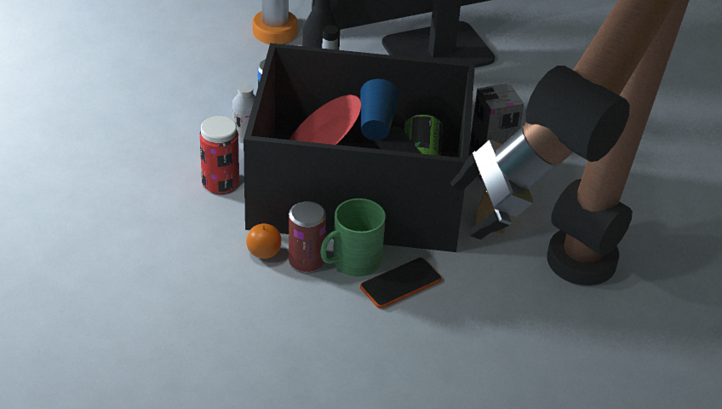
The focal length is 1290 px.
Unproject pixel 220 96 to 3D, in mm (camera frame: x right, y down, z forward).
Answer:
(-299, -229, 2739)

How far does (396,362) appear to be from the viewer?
221.1 centimetres

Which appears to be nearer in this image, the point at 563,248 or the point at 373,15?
the point at 563,248

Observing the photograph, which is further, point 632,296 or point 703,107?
point 703,107

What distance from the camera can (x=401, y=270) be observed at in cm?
236.5

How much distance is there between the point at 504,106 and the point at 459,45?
1.565ft

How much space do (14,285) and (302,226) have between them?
527mm

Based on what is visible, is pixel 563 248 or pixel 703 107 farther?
pixel 703 107

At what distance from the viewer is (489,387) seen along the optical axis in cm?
218.0

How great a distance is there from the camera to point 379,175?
7.592ft

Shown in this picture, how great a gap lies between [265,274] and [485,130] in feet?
1.697

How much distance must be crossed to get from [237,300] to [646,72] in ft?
2.663

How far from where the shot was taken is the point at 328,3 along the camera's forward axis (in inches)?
101.12

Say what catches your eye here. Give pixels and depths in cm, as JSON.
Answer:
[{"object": "jar", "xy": [220, 154], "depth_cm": 243.7}, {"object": "can", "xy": [306, 236], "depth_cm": 229.6}]

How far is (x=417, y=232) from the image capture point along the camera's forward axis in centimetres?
239.5

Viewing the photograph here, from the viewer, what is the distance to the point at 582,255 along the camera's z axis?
7.719 feet

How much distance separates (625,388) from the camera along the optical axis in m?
2.192

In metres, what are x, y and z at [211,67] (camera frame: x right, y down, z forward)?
(-0.326, -0.298, 2.814)
